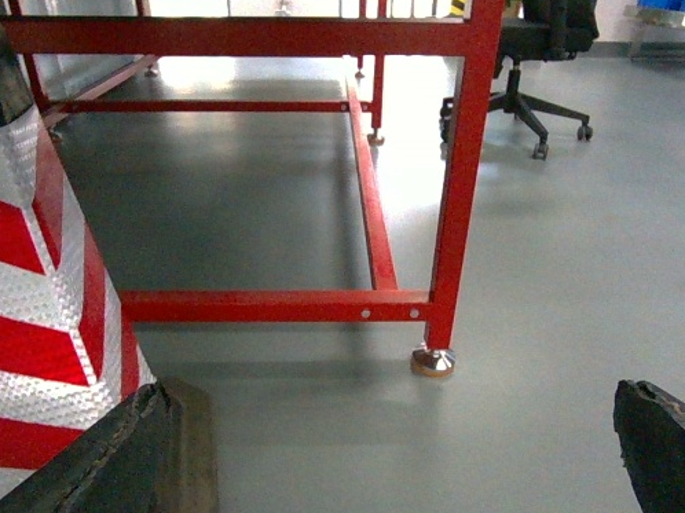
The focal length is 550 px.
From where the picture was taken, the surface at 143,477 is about 9 cm away.
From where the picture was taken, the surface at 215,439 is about 84 cm away.
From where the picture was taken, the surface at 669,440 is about 8 cm away.
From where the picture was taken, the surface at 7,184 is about 50 cm away.
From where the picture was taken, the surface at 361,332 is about 109 cm away.
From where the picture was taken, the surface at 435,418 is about 89 cm away.
